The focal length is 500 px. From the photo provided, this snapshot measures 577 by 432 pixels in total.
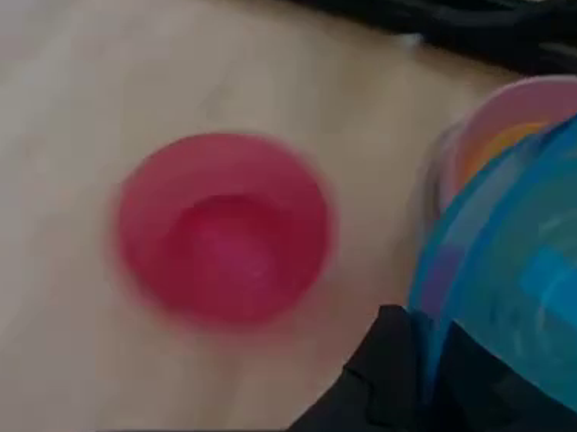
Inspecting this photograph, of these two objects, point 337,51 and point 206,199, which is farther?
point 337,51

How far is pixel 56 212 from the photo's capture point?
0.33 m

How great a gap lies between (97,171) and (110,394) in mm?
145

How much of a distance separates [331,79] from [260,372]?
0.762ft

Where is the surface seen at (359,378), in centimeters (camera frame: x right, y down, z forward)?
(1.0, 2.3, 7.0)

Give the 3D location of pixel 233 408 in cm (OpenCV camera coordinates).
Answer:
(-2.9, 10.4, 27.1)

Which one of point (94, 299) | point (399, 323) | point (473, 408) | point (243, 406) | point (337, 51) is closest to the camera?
point (473, 408)

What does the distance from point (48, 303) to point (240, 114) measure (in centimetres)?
17.5

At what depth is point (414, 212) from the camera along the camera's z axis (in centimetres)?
33.5

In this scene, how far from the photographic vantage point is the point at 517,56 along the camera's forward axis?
0.40m

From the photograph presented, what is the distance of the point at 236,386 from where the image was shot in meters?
0.28

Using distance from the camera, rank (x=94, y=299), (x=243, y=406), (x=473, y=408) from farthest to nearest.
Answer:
(x=94, y=299)
(x=243, y=406)
(x=473, y=408)

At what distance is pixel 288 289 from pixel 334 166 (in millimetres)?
99

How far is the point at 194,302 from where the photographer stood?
0.30m

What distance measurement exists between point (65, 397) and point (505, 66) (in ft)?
1.31

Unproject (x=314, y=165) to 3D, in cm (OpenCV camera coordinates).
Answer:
(1.9, -3.5, 35.3)

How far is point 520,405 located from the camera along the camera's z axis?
5.9 centimetres

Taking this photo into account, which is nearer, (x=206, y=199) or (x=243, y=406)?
(x=243, y=406)

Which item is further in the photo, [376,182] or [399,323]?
[376,182]

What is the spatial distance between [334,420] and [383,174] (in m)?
0.30

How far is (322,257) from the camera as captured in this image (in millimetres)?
309

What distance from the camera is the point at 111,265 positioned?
1.029 ft

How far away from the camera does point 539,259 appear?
0.407ft
